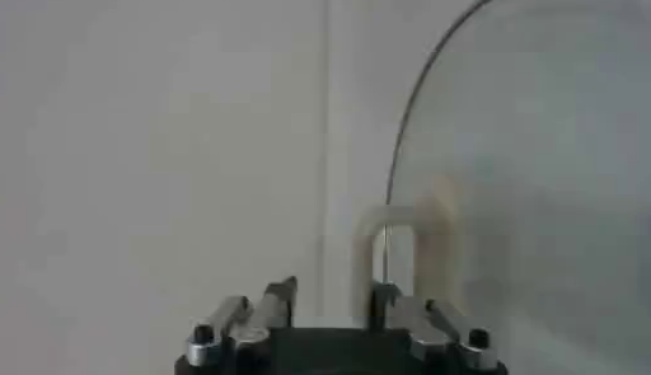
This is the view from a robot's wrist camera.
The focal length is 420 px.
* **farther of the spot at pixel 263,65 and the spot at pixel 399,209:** the spot at pixel 263,65
